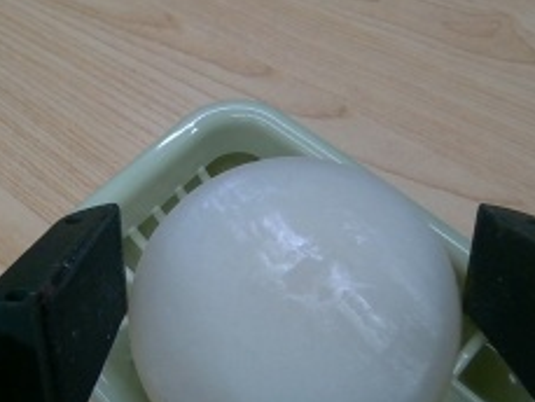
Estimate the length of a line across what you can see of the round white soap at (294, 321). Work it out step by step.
Physical size ≈ 6.0 cm
Endpoints: (131, 289), (454, 354)
Apparent size = √((454 - 131)² + (354 - 289)²) = 329 px
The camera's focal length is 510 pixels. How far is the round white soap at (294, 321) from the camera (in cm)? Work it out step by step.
Distance from the camera = focal length × physical size / apparent size = 510 × 6.0 / 329 = 9.3 cm
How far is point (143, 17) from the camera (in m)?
0.209
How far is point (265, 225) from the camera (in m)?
0.098
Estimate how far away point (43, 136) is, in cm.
18.3
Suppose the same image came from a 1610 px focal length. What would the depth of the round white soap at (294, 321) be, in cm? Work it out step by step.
Distance from the camera = focal length × physical size / apparent size = 1610 × 6.0 / 329 = 29.4 cm
